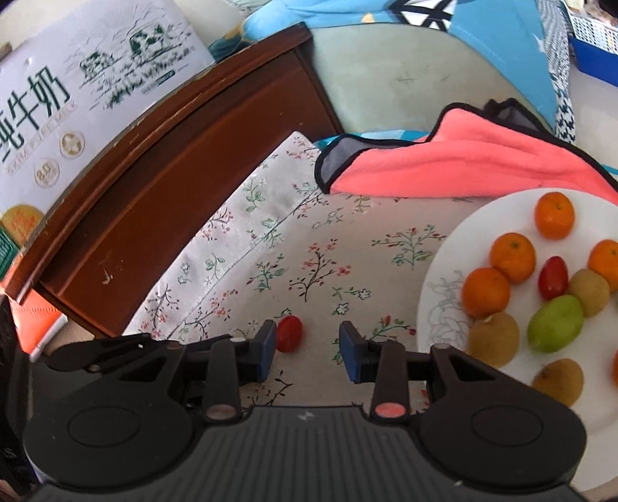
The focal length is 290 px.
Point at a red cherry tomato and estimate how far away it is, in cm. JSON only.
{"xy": [290, 326], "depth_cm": 19.9}
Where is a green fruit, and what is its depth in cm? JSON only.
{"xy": [545, 338], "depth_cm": 10.4}
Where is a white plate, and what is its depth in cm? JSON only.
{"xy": [440, 321], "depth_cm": 15.2}
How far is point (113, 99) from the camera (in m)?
0.240
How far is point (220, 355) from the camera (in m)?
0.082
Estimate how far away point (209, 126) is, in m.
0.294
